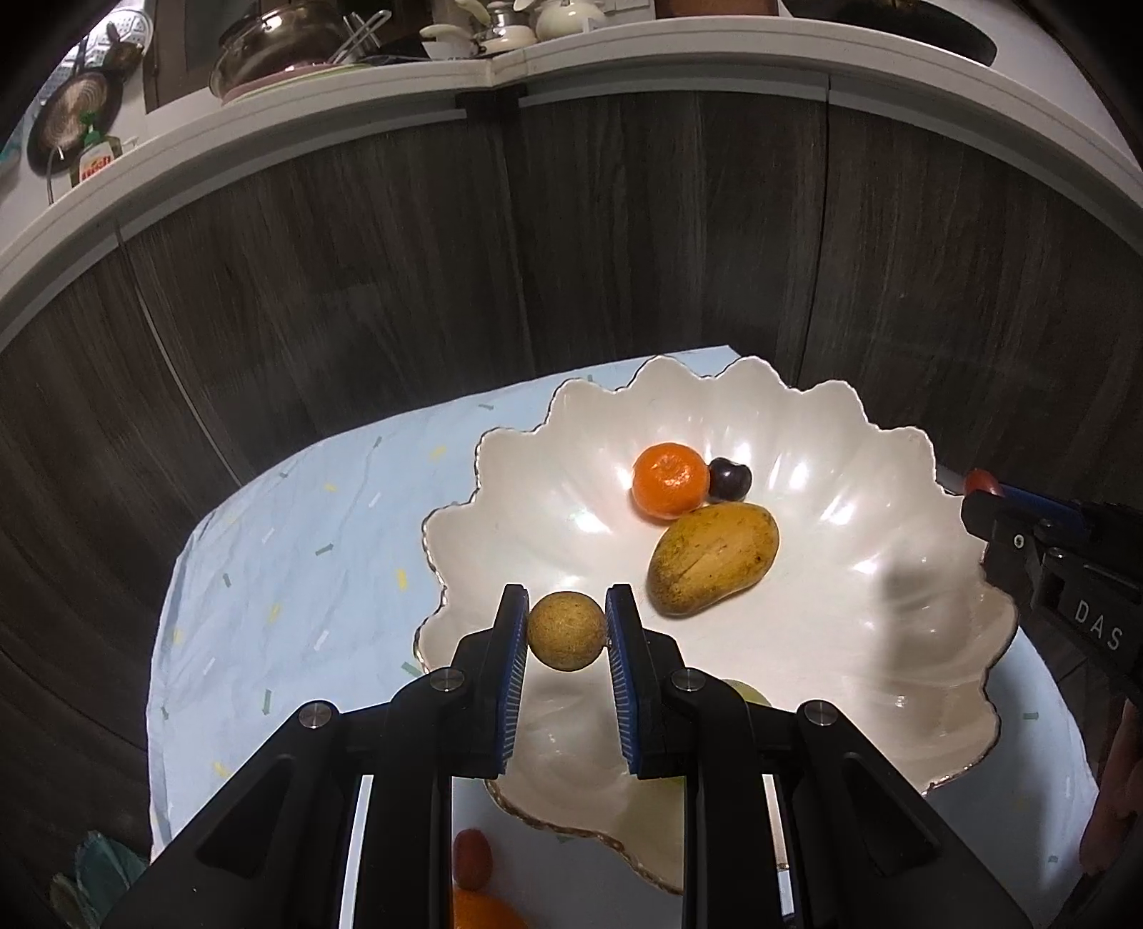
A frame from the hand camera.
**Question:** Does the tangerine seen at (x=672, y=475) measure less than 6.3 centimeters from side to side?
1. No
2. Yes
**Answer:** 2

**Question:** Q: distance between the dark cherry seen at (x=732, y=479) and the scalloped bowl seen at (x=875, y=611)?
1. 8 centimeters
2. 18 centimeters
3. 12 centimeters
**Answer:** 3

